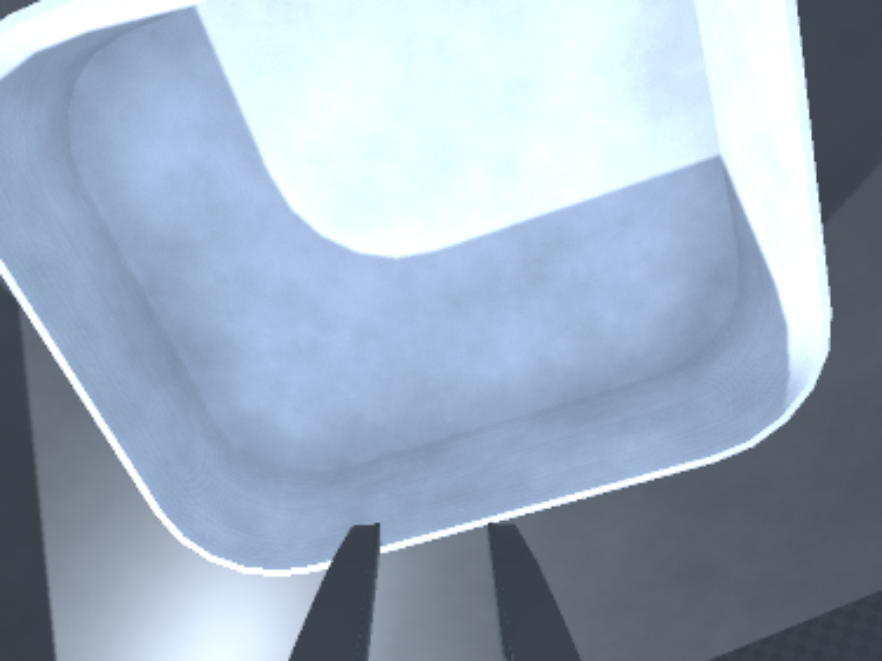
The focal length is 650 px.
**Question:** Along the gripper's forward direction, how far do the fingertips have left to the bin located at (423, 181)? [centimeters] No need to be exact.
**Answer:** 23 centimeters

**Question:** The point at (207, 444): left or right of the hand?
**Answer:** left

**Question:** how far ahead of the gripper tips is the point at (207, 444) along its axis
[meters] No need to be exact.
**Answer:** 0.22 meters

